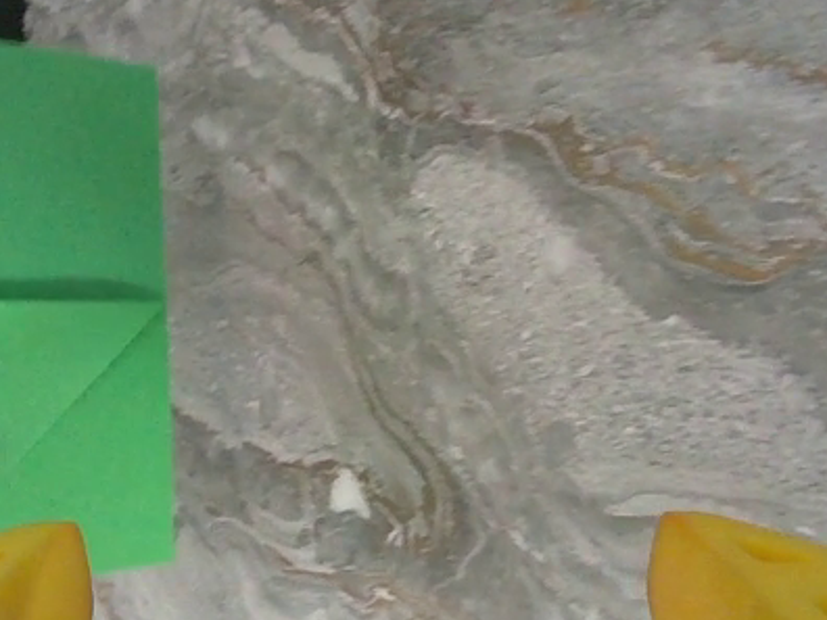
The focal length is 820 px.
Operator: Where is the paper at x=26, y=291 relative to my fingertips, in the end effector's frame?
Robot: 4.5 inches to the left, then 2.3 inches down, then 6.9 inches forward
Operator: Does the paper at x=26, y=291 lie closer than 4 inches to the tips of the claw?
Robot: no
